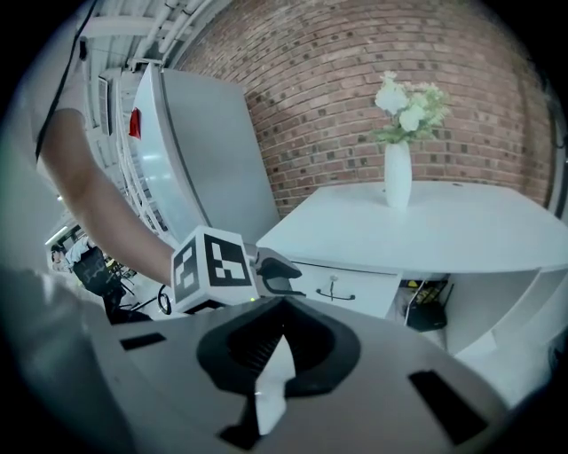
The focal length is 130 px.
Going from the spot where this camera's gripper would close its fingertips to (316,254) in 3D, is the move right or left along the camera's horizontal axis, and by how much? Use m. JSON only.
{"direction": "right", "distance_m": 0.067}

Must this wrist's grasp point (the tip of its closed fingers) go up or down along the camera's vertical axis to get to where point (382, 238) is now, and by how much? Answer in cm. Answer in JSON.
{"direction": "up", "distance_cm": 3.3}

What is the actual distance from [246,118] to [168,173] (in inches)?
21.87

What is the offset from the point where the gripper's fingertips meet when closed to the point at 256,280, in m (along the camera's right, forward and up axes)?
(-0.033, 0.075, -0.021)

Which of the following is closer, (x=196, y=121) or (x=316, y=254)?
(x=316, y=254)

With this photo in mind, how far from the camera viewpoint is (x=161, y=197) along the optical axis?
54.5cm

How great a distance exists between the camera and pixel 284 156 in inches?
30.77

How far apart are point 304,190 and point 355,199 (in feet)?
1.380

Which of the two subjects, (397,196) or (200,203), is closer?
(397,196)

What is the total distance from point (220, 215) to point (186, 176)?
0.212 m

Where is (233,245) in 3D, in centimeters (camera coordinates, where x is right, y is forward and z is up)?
(-5.7, 14.2, -1.8)

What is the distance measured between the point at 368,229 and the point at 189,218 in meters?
0.601

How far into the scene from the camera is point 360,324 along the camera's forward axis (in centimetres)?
5.5

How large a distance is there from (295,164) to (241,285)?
80.0 centimetres

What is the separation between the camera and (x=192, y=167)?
43.0cm

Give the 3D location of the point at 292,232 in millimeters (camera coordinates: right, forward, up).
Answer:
(18, 358, -12)

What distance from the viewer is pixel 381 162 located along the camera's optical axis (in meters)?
0.557

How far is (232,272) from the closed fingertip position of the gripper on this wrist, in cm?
4.6

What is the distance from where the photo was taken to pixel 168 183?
1.400 ft

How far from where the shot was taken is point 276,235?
1.204ft

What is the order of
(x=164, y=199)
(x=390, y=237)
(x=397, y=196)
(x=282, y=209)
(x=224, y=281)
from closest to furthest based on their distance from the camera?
(x=224, y=281), (x=390, y=237), (x=397, y=196), (x=164, y=199), (x=282, y=209)

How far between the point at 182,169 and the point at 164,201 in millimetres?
298

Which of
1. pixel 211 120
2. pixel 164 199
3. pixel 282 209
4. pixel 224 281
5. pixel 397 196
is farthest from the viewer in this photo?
pixel 282 209

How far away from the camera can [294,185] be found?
855 millimetres

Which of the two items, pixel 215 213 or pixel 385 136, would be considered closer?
pixel 385 136

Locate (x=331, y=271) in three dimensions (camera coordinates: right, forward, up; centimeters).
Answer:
(11.7, 32.5, -11.1)

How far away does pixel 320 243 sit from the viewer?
0.930ft
